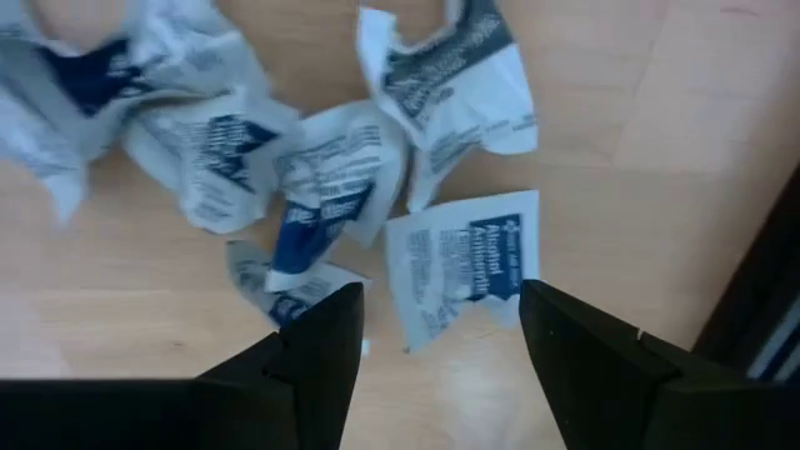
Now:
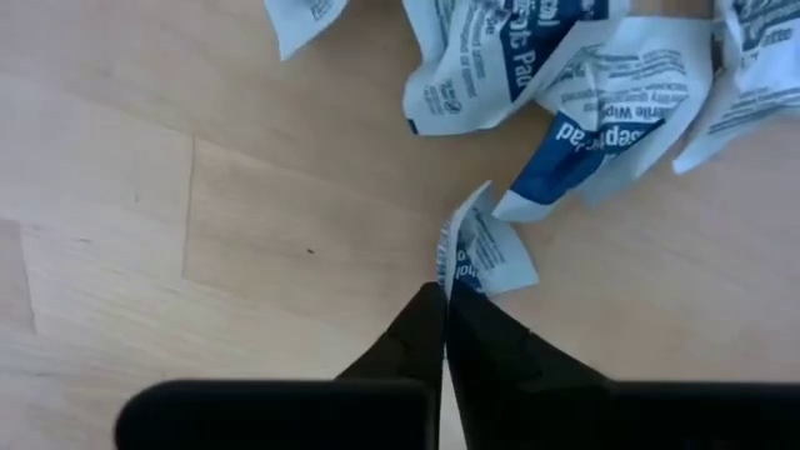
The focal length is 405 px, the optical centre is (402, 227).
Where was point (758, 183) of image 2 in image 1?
[495, 191]
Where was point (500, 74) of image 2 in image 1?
[233, 188]
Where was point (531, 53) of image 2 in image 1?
[243, 170]
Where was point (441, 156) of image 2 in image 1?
[240, 245]
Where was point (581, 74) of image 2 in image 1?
[294, 168]
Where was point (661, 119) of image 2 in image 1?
[369, 186]
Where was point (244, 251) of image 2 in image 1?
[121, 360]
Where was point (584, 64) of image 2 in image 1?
[292, 161]
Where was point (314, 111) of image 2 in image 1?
[121, 243]
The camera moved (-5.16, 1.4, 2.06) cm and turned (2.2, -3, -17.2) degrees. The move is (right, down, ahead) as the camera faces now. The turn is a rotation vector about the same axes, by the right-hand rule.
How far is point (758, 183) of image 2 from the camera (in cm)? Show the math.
In image 1: (495, 191)
Lens distortion: small
Without the rotation = (495, 191) rotated by (-2.2, 3, 17.2) degrees = (521, 239)
Disparity in x = 521 - 758 = -237 px
Pixels from centre = 521 - 402 = 119 px
Depth = (focal length * move right - pixels from centre * move ahead) / disparity = (405 * (-5.16) - 119 * 2.06) / (-237) = (-2089.8 - 245.14) / (-237) = -2334.94 / (-237) = 9.9 cm
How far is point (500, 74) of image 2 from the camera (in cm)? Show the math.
In image 1: (233, 188)
Lens distortion: small
Without the rotation = (233, 188) rotated by (-2.2, 3, 17.2) degrees = (274, 160)
Disparity in x = 274 - 500 = -226 px
Pixels from centre = 274 - 402 = -128 px
Depth = (focal length * move right - pixels from centre * move ahead) / disparity = (405 * (-5.16) - (-128) * 2.06) / (-226) = (-2089.8 - (-263.68)) / (-226) = -1826.12 / (-226) = 8.1 cm
